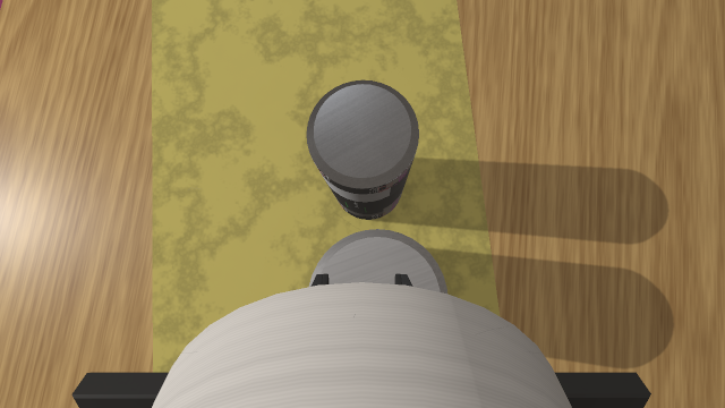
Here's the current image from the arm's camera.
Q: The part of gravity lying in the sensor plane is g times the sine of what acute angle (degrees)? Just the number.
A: 9
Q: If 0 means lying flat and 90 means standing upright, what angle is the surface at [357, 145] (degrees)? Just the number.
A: 0
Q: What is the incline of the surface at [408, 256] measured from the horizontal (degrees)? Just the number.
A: 0
